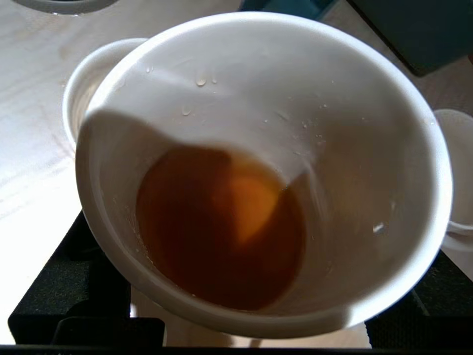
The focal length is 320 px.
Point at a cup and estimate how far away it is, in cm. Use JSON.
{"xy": [260, 83], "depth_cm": 8.4}
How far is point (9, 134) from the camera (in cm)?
24.7
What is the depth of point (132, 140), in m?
0.077
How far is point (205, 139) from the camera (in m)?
0.098
